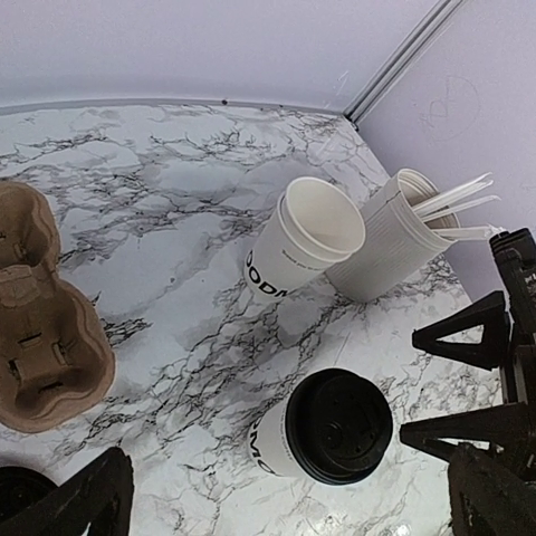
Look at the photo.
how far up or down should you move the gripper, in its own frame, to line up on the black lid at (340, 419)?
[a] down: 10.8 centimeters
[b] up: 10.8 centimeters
a

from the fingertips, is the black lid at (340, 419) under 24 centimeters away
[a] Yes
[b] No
a

